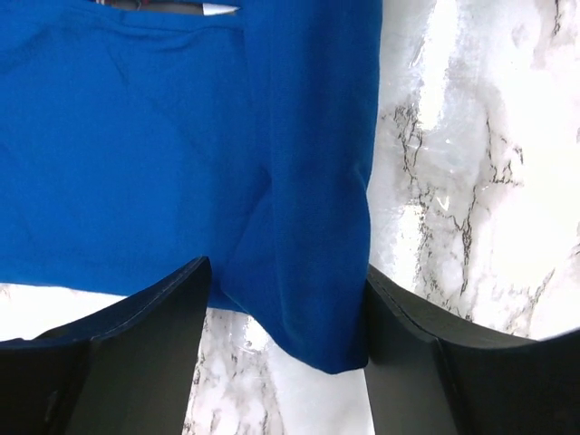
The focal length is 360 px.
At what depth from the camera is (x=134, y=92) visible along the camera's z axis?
0.153 meters

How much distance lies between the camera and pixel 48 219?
16.4cm

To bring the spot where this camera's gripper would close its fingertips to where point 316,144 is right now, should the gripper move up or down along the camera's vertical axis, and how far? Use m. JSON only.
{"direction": "up", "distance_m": 0.043}

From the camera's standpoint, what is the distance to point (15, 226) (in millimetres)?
166

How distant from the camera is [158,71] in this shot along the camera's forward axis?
0.498 ft

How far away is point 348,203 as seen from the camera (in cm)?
11.6

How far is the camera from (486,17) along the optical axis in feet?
0.468

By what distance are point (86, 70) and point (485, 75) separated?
17.0 cm

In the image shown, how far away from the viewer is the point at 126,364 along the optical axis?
0.254ft

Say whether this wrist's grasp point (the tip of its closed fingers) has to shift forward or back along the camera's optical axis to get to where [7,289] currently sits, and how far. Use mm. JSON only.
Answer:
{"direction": "forward", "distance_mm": 27}

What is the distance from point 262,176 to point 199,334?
0.225 ft

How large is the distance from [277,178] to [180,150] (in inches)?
2.45

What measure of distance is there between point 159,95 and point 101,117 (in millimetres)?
28

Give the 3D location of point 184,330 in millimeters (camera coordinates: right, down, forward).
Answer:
(-35, 36, 116)

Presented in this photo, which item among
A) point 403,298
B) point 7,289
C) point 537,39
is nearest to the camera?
point 403,298

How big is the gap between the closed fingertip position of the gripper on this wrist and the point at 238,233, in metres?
0.023

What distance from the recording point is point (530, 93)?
0.145 m

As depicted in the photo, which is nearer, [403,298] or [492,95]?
[403,298]

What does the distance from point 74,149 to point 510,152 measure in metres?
0.191

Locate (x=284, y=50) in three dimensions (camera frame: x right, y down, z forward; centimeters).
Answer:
(-0.3, -5.4, 11.0)

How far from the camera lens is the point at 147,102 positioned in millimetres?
154

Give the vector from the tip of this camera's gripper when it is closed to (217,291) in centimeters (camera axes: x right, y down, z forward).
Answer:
(-2.8, 1.3, 1.1)

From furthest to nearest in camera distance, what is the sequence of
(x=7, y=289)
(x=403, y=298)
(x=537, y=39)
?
(x=7, y=289), (x=537, y=39), (x=403, y=298)

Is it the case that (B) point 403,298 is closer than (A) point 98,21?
Yes

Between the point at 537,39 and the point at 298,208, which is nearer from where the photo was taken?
the point at 298,208

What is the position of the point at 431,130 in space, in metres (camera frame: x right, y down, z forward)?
(0.059, -0.039, 0.150)

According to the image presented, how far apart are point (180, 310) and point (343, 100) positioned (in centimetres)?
8.4
